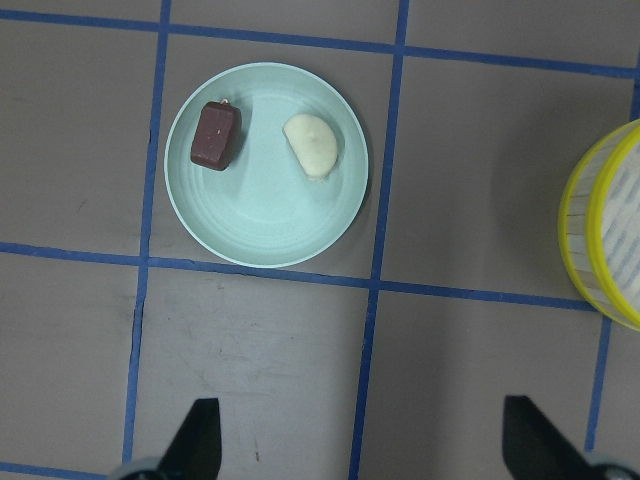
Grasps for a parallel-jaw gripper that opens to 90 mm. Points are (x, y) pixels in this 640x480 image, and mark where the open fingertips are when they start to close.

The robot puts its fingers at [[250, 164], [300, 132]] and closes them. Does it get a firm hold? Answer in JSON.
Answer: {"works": false, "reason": "finger_hits_object"}

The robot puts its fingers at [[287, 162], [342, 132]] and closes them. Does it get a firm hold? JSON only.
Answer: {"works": true}

